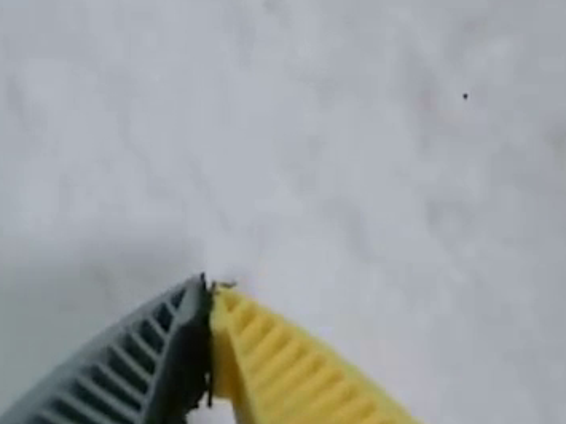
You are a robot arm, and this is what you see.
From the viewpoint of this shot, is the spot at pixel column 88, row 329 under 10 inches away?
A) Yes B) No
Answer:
A
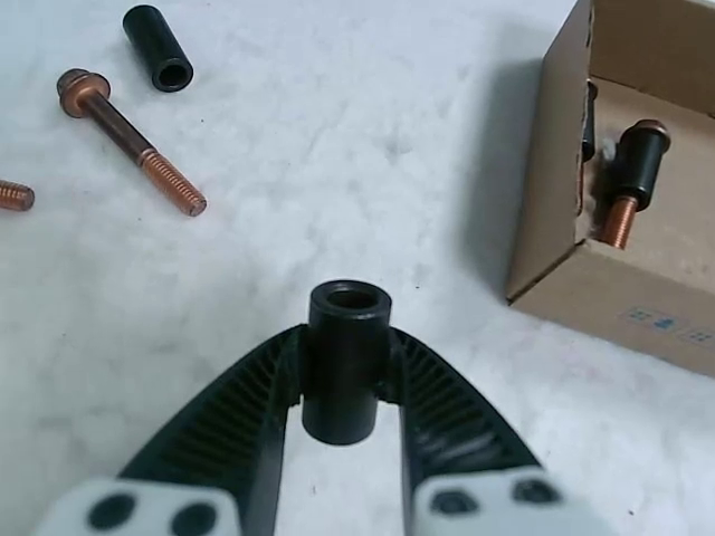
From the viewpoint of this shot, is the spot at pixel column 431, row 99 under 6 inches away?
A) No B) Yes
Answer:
A
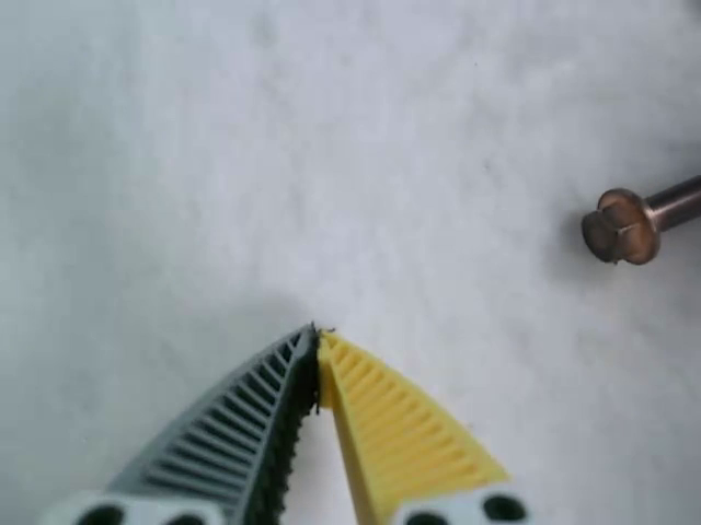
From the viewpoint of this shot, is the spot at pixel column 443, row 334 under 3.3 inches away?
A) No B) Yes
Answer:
A
